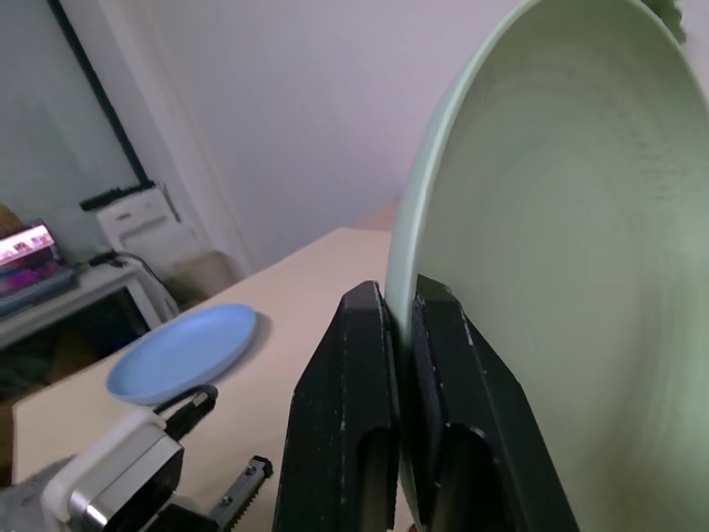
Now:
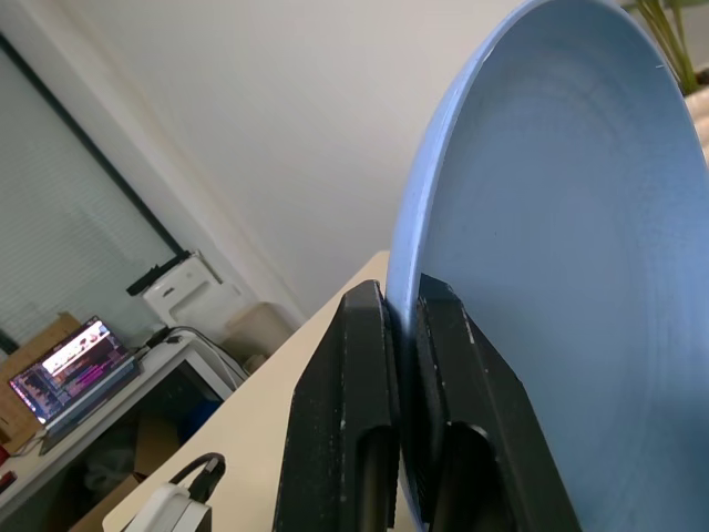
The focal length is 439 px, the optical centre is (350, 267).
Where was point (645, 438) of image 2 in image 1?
hidden
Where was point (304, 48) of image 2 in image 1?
[319, 16]
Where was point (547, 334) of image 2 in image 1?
hidden
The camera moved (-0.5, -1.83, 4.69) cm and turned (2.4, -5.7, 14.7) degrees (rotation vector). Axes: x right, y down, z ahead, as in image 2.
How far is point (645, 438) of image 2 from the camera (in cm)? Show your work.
In image 1: hidden, so can't triangulate
Depth by eye ≈ 16.2 cm
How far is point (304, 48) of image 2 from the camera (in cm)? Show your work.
In image 1: (319, 16)
Lens distortion: small
Without the rotation = (319, 16) rotated by (-2.4, 5.7, -14.7) degrees = (304, 52)
Parallax in y = 52 - 48 = 4 px, too small to triangulate
Depth by eye ≈ 85.0 cm
